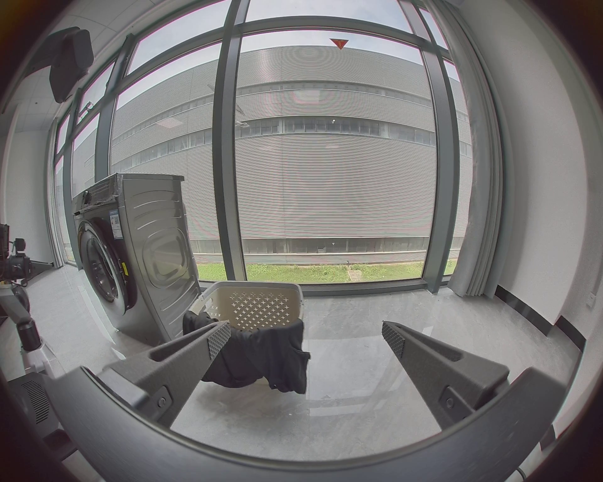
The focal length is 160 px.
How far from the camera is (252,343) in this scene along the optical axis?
15.58 inches

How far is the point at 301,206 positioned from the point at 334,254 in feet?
1.299

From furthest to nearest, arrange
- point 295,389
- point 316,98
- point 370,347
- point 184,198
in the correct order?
1. point 184,198
2. point 316,98
3. point 370,347
4. point 295,389

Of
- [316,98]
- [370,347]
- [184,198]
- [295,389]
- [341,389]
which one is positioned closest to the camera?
[295,389]

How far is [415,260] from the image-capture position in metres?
1.123

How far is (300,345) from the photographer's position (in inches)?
16.55

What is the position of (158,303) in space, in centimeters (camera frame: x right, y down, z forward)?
(-62.2, 27.6, 53.9)

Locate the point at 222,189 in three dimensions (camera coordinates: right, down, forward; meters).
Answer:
(-0.444, -0.287, 0.840)

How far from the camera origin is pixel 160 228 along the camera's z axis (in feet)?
1.902

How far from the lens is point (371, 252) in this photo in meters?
1.106

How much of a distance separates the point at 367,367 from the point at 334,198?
0.931m

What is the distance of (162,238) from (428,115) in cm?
178.9

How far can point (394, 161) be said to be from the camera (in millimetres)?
920

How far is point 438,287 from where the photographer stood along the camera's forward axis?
1001 millimetres

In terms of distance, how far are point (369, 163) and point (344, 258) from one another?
2.172ft

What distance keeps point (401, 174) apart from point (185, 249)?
54.75 inches

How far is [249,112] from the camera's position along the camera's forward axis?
83.4 cm

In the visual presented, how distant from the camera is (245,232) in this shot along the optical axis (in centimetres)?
107.6

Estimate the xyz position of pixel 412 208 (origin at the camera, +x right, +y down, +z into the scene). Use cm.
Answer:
(78.8, -22.9, 100.9)

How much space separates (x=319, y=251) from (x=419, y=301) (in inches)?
31.66

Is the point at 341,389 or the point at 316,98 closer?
the point at 341,389

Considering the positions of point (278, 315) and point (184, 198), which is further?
point (184, 198)

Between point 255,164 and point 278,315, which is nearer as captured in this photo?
point 278,315
